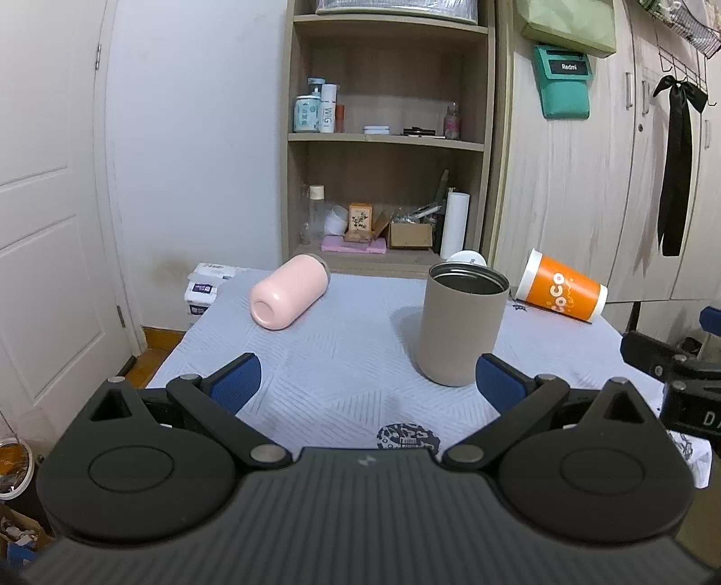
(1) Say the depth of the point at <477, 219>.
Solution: 79.5 cm
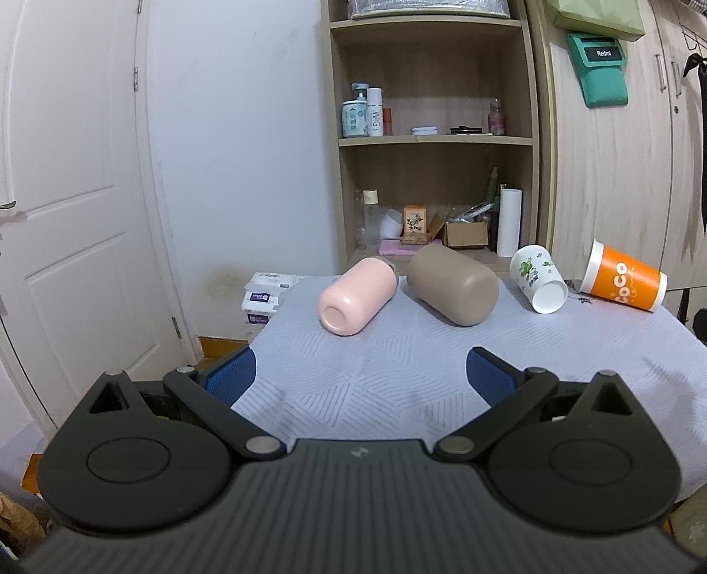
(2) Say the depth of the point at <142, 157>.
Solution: 107.6 cm
